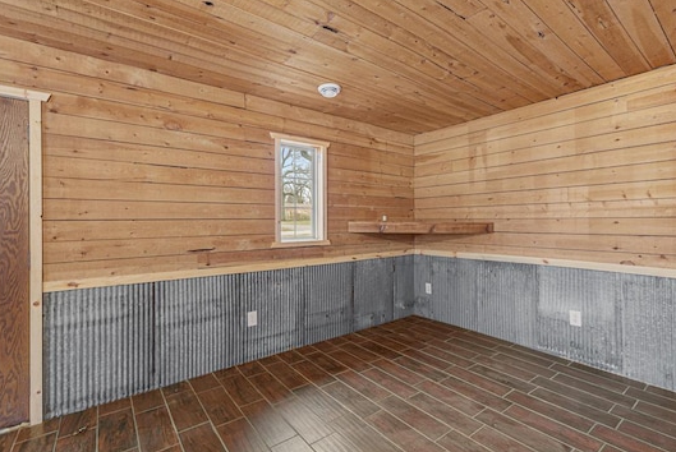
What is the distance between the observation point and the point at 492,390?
8.19 feet

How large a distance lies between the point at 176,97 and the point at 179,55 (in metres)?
0.44

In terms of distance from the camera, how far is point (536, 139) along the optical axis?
3189 millimetres

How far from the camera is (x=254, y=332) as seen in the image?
10.2 feet

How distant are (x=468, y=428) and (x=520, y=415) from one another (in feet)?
1.26

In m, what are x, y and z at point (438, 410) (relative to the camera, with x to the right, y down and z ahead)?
(0.66, 1.19, 2.27)

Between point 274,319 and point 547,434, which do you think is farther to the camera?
point 274,319

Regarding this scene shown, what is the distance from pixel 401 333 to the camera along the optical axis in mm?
3694

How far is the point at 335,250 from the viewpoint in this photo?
367cm

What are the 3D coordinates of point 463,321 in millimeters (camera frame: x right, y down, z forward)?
(1380, 1038, 3813)

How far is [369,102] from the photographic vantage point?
10.6 ft

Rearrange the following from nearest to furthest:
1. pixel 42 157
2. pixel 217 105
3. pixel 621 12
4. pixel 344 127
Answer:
pixel 621 12
pixel 42 157
pixel 217 105
pixel 344 127

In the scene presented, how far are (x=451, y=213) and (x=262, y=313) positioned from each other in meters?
2.32

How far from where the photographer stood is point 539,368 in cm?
281

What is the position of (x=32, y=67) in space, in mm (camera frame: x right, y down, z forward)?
(-1865, -978, 2221)

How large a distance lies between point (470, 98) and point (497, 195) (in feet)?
3.42

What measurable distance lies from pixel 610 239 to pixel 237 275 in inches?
120

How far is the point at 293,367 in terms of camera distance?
2965 mm

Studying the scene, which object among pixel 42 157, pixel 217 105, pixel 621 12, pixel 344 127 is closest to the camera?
pixel 621 12

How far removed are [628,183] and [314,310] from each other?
2.86 meters

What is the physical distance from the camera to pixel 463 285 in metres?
3.81

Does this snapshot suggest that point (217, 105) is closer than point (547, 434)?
No
